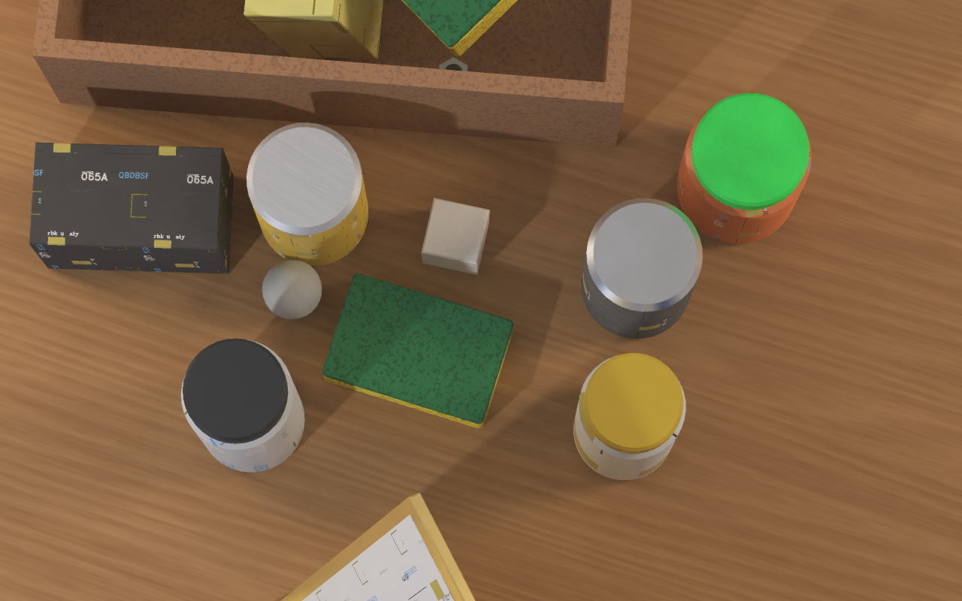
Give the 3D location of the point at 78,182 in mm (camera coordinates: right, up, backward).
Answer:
(-261, 76, -1817)

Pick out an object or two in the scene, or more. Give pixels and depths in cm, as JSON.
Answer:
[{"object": "box", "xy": [131, 207], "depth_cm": 181.4}, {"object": "can", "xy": [308, 193], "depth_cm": 178.7}]

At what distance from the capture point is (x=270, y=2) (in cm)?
181.7

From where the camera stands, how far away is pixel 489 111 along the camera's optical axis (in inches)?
72.32

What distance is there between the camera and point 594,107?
1.80 meters

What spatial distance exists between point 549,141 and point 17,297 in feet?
1.23

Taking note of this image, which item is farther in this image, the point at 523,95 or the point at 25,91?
the point at 25,91

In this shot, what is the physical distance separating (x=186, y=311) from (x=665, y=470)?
33.9 cm

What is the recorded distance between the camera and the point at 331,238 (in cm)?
181.5

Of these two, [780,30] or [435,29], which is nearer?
[435,29]

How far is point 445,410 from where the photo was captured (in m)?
1.84

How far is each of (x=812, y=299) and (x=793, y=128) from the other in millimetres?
144

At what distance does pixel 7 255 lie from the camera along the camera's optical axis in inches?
74.48

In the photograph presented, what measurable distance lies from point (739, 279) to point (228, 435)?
0.38m

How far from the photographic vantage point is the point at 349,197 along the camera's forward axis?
1.79 m

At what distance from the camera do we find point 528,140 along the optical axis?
1904 mm

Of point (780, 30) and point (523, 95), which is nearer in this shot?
point (523, 95)

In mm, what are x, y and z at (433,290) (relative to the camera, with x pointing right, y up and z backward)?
(-32, 7, -1887)
